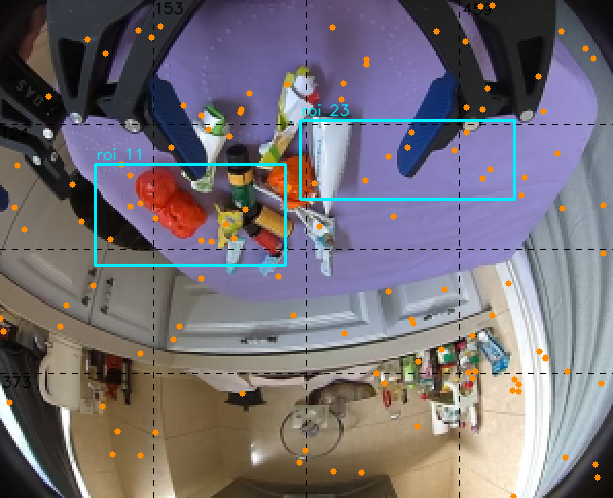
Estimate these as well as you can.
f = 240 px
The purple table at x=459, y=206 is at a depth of 30 cm.
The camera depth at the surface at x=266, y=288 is 49 cm.
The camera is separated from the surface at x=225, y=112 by 17 cm.
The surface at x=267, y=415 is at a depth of 104 cm.
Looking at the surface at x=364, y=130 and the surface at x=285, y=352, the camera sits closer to the surface at x=364, y=130.
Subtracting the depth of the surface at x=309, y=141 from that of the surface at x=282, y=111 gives -3 cm.
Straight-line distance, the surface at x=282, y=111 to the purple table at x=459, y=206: 29 cm.
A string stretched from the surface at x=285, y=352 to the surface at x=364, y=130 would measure 69 cm.
